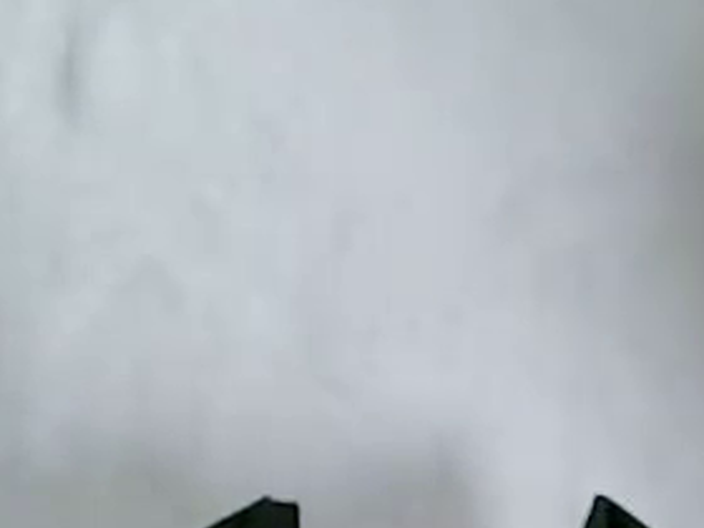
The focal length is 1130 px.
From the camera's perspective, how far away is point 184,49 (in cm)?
17.1

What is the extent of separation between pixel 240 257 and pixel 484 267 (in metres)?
0.03

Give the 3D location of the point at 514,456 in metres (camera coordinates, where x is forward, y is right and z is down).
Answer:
(0.147, 0.021, 0.025)

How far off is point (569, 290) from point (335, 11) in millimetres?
54

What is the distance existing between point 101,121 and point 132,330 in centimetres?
3.2

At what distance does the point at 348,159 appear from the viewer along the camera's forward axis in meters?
0.16

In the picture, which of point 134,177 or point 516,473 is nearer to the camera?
point 516,473

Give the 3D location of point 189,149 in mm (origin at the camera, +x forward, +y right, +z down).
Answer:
(167, -24, -16)

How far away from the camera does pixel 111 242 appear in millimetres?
164

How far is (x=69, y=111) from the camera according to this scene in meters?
0.17

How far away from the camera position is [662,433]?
14.5 cm

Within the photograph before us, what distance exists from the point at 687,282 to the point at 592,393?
1.9 cm

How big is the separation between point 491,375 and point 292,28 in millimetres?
59

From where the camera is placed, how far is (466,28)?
166mm

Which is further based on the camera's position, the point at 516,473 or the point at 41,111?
the point at 41,111

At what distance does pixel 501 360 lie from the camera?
5.95 inches

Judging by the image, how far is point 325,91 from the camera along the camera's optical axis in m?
0.17

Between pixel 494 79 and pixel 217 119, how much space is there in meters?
0.04

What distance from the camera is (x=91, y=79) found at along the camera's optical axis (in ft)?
0.56

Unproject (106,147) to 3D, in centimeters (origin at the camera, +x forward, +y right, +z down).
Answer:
(16.9, -3.6, -1.7)
